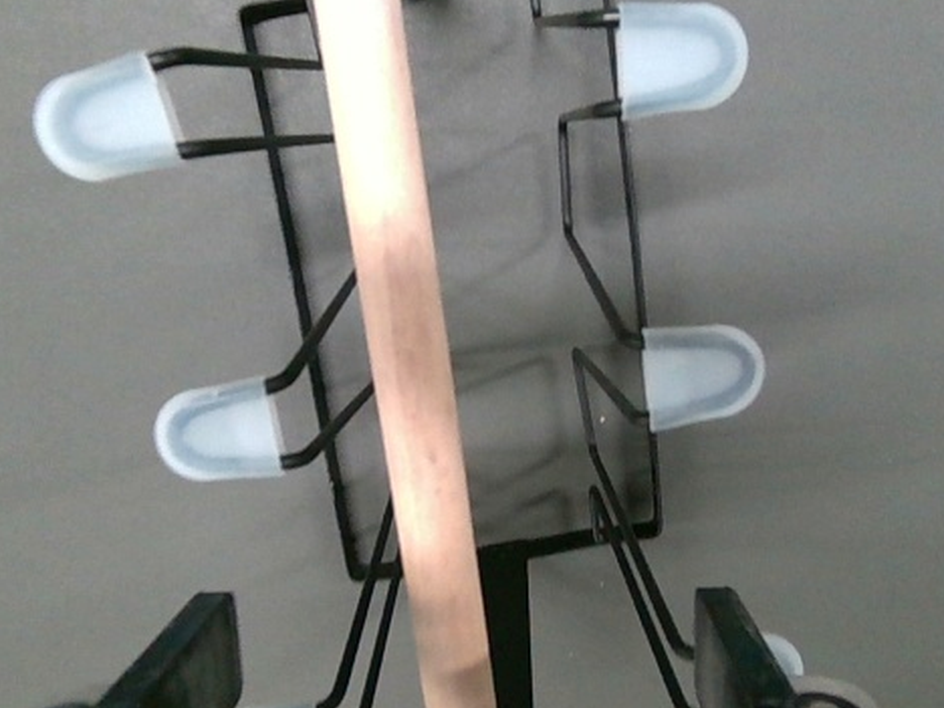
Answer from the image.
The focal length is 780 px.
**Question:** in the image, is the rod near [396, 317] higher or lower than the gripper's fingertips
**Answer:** higher

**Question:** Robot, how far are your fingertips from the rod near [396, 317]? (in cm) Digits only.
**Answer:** 7.8

